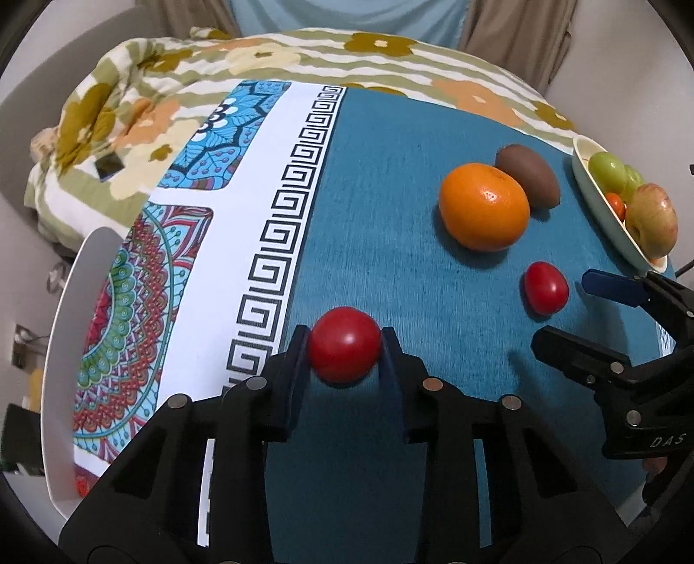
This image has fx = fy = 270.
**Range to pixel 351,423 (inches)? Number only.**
4.3

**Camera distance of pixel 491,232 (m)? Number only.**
0.126

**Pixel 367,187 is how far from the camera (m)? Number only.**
0.176

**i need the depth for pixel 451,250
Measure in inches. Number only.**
6.2

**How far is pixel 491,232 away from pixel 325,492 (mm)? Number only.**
156

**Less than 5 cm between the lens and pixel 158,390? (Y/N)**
N.

